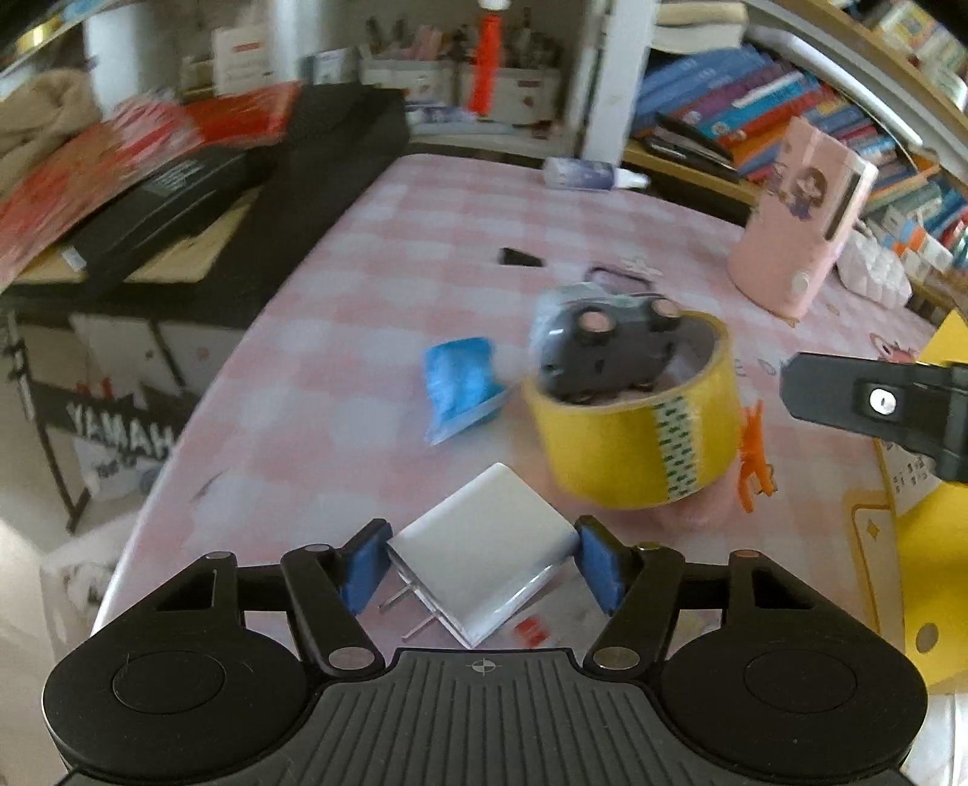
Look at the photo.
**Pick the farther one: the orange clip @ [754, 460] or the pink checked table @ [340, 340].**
The pink checked table is deeper.

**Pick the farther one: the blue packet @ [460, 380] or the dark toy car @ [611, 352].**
The blue packet is deeper.

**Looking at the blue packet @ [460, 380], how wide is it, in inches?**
I'd estimate 1.3 in.

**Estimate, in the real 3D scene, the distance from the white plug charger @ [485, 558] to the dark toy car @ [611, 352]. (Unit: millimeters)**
Somewhere around 81 mm.

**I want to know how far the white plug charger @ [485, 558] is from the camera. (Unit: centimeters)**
It's 12.5 cm away.

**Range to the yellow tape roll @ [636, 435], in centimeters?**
It's 13.8 cm away.

